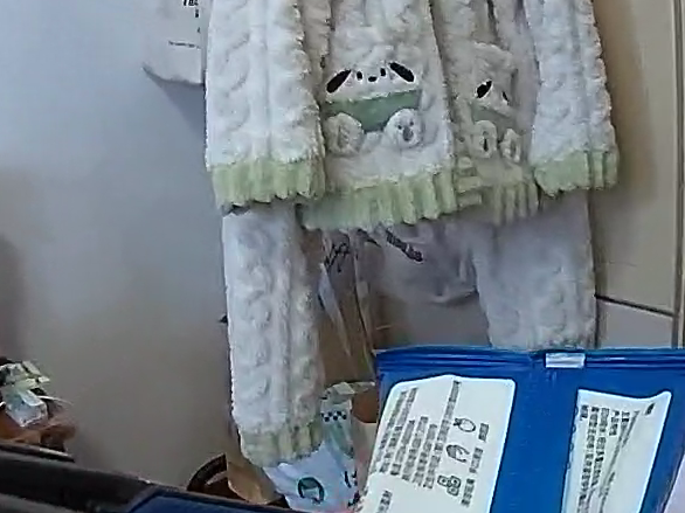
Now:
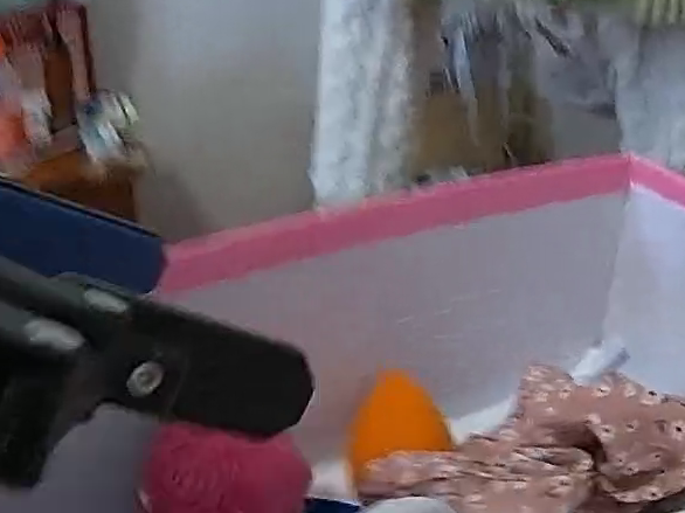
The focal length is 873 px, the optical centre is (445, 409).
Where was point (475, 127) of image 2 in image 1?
[344, 339]
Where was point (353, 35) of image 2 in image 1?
[257, 281]
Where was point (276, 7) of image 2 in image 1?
[147, 255]
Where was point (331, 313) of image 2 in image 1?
out of view
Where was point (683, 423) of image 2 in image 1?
out of view
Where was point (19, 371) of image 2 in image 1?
on the gripper
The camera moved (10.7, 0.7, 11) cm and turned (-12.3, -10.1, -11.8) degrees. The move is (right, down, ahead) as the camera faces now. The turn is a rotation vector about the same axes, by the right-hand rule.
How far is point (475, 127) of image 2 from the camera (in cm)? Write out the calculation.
In image 1: (344, 339)
Lens distortion: too large to triangulate
Depth ≈ 144.5 cm
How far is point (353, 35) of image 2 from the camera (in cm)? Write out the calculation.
In image 1: (257, 281)
Lens distortion: too large to triangulate
Depth ≈ 86.5 cm
